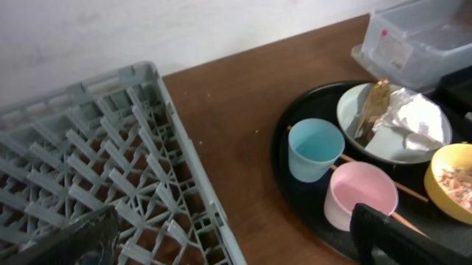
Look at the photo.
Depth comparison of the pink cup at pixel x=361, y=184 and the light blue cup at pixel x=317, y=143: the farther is the light blue cup.
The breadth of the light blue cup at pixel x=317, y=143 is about 75 millimetres.
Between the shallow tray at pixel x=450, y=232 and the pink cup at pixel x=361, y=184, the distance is 149 millimetres.
